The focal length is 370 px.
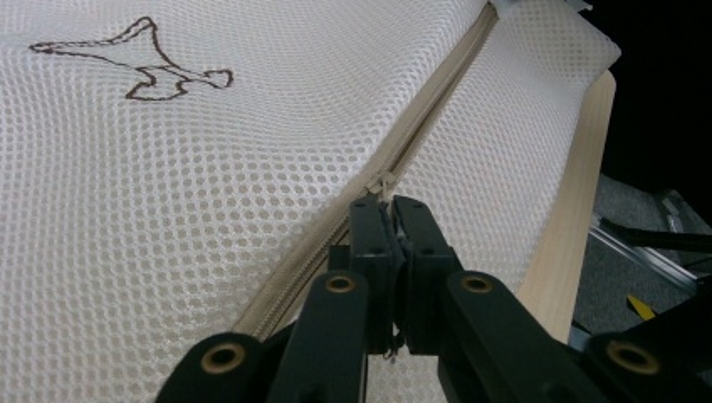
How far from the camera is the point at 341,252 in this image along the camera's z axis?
0.089 m

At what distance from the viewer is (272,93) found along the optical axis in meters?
0.172

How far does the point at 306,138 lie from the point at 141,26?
117 mm

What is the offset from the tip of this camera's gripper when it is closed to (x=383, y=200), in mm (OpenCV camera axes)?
(-1, -8, 6)

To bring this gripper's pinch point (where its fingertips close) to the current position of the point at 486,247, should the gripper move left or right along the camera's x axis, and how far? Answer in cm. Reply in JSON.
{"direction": "right", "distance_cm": 4.3}

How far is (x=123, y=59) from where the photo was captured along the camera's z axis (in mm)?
167

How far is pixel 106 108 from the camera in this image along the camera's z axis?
14.4 cm

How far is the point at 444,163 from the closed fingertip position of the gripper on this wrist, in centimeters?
5.5

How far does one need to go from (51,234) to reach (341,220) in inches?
3.54

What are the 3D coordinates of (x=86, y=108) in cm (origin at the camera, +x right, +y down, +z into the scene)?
(-10.6, -3.7, 14.1)

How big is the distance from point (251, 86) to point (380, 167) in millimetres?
85

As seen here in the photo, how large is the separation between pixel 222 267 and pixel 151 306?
0.021 m

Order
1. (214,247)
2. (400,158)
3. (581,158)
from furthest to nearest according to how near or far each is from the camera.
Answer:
(581,158)
(400,158)
(214,247)

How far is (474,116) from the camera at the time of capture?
0.583 feet

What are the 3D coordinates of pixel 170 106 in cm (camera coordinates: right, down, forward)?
(-7.8, -4.0, 15.3)

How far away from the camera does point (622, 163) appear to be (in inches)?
43.30

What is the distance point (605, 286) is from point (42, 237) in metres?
1.266

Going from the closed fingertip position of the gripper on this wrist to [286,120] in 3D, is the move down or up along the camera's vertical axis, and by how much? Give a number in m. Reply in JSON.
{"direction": "up", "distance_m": 0.042}

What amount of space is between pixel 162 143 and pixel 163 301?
2.34 inches

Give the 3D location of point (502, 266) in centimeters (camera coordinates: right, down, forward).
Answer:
(6.1, 2.7, 15.2)

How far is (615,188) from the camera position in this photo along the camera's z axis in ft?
4.072

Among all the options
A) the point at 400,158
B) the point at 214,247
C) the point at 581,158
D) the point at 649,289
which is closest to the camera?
the point at 214,247

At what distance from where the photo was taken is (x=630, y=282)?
1.080 meters

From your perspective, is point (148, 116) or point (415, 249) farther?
point (148, 116)

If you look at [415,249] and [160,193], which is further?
[160,193]

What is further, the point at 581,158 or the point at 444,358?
the point at 581,158

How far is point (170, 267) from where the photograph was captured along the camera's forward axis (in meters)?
0.102
